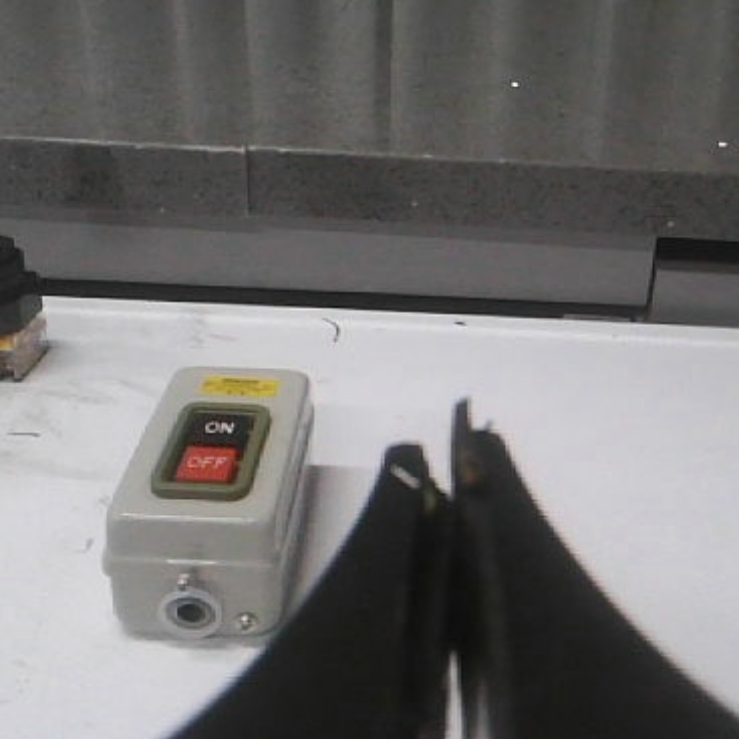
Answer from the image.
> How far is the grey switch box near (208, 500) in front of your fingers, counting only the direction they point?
176 mm
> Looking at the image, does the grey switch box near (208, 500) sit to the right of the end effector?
nope
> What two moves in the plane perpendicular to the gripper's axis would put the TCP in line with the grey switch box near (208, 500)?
left 76 mm / down 121 mm
